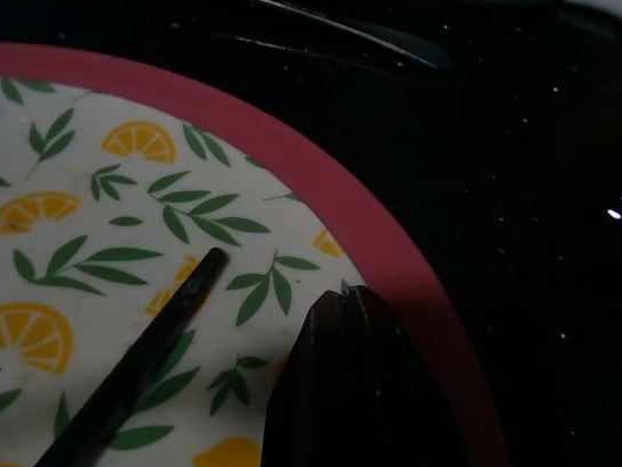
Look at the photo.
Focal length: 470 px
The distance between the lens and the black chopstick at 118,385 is 0.095 meters.
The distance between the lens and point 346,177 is 0.131 meters.
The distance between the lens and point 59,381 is 0.097 meters.
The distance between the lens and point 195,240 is 0.121 meters.
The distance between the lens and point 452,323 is 0.110 meters.
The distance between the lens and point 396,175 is 0.167 meters.
